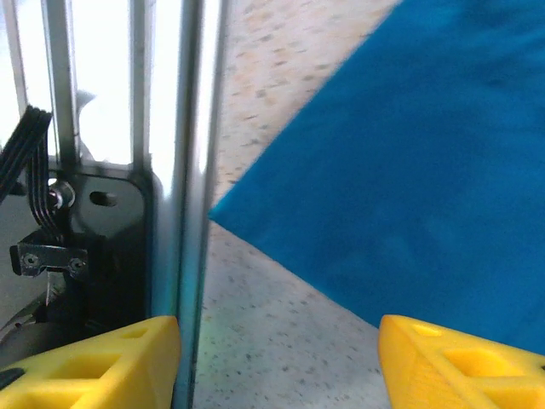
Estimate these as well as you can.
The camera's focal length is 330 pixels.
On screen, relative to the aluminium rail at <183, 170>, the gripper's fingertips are lower.
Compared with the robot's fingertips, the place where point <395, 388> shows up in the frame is lower.
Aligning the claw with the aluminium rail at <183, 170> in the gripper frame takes 4 cm to the left and 2 cm up.
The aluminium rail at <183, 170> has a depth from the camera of 15 cm.
